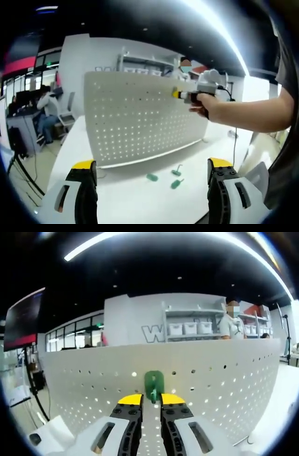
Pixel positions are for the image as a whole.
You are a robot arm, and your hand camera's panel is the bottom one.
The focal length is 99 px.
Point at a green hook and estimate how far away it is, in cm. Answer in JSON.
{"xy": [153, 384], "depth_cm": 11.7}
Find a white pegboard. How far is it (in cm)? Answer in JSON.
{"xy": [224, 385], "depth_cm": 11.3}
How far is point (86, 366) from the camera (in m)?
0.13
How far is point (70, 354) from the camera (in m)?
0.14
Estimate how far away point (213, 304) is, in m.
2.38
